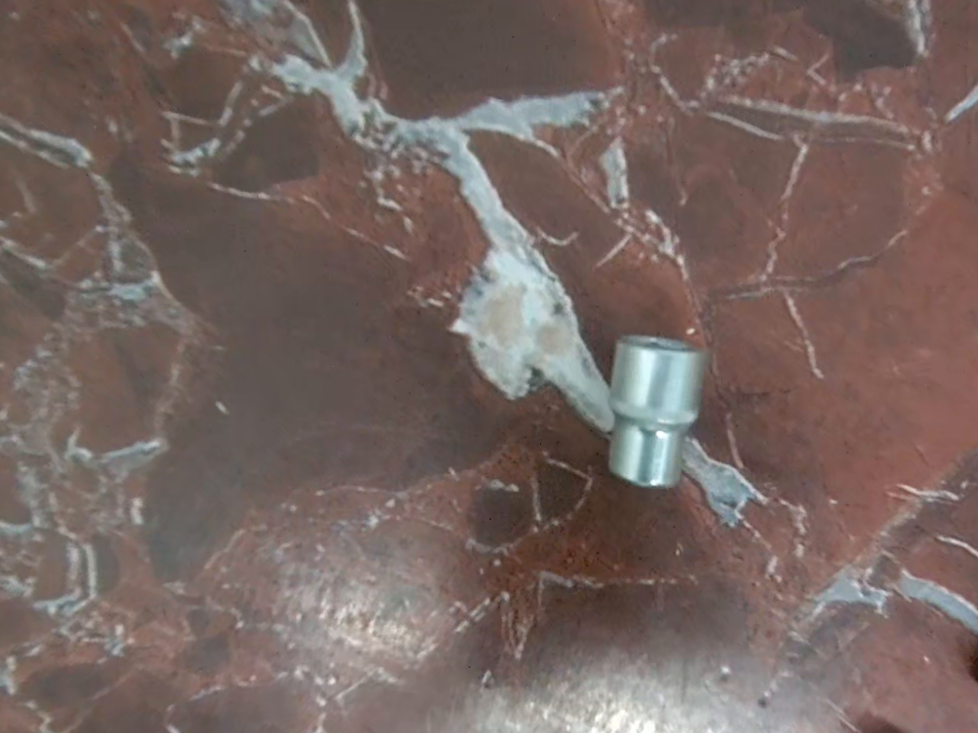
the table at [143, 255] distance from the short socket at [653, 411] - 0.10 m
